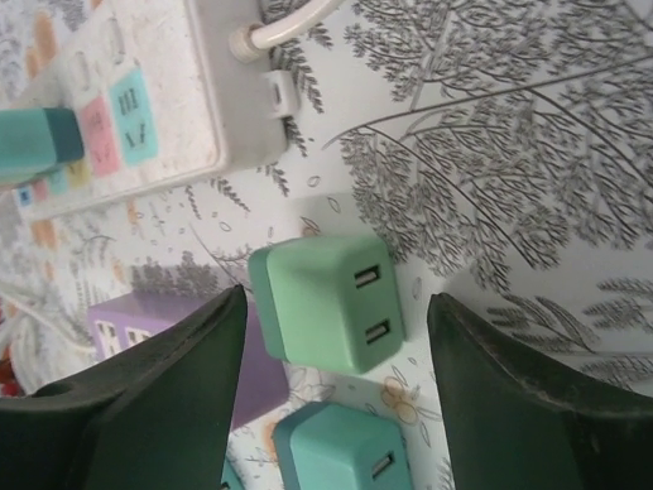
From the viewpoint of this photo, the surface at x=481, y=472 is 9 cm away.
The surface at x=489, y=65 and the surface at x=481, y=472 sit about 9 cm from each other.
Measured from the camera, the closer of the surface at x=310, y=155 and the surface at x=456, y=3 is the surface at x=456, y=3.
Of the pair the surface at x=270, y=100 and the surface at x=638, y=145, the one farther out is the surface at x=270, y=100.
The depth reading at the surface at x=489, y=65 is 12 cm.
